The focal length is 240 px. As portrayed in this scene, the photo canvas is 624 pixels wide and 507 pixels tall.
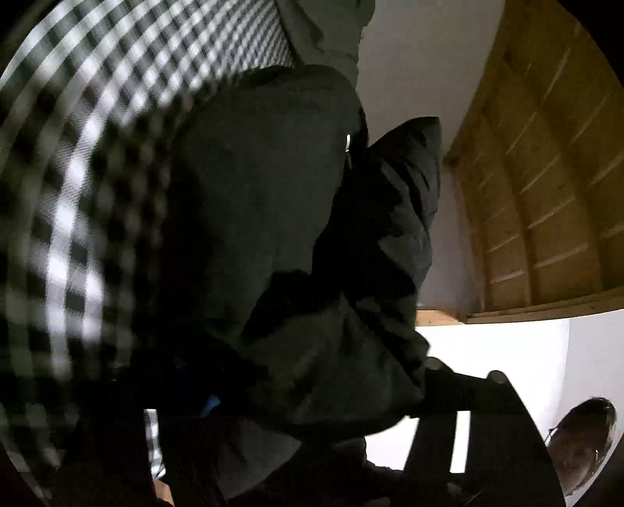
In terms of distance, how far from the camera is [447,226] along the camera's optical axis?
4.746 ft

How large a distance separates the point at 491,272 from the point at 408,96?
1.168 metres

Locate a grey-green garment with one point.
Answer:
(332,34)

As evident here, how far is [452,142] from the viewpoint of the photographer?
4.430 feet

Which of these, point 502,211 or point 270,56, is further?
point 502,211

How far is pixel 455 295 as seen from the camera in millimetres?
1328

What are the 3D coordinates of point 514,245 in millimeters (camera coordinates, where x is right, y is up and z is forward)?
(1079, 70, 928)

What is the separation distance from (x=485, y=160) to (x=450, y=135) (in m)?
0.340

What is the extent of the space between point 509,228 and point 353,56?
1.215m

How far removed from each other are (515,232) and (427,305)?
0.694 metres

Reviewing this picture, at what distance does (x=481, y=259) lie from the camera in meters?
1.276

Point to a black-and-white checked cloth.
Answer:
(77, 188)

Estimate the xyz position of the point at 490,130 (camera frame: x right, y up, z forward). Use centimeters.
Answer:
(103.7, 74.1, 94.1)

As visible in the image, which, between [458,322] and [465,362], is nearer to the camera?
[465,362]

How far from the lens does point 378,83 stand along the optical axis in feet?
3.354

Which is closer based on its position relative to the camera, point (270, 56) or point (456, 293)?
point (270, 56)

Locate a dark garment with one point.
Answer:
(266,203)

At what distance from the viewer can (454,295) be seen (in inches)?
52.35

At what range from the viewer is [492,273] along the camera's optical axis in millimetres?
1166

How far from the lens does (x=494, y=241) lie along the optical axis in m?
1.128
